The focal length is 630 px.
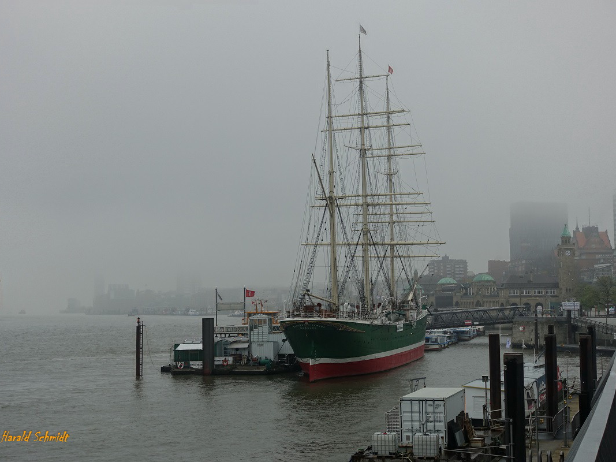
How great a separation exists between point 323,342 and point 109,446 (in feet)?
76.3

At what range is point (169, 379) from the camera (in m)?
56.9

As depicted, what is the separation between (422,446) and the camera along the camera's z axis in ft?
76.2

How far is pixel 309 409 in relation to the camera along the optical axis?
134 ft

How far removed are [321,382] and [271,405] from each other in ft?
34.1

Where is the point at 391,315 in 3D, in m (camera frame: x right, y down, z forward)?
(8.80, 8.91, 67.04)

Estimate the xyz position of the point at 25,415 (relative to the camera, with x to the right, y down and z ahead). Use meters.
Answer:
(-18.87, 12.33, 42.03)

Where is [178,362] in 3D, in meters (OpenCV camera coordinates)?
(-12.41, 12.67, 60.52)

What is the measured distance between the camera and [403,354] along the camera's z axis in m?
68.9

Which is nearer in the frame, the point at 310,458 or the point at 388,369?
the point at 310,458

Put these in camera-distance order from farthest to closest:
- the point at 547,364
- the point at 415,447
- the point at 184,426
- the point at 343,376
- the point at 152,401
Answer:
the point at 343,376
the point at 152,401
the point at 184,426
the point at 547,364
the point at 415,447

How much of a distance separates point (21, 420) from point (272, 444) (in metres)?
18.7

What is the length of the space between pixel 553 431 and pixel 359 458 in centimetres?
947

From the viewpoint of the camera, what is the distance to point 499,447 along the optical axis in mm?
24303

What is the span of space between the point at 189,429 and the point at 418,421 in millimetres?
16003

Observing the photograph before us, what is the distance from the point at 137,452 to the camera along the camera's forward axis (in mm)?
31122

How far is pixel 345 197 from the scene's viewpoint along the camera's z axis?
245 feet

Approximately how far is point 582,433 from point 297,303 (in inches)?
2186

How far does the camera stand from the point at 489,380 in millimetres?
31417

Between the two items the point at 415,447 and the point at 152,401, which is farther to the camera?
the point at 152,401

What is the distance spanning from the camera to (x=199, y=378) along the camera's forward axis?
56203 mm

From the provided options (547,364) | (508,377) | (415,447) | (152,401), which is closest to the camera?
(508,377)

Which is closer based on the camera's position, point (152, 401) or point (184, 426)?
point (184, 426)
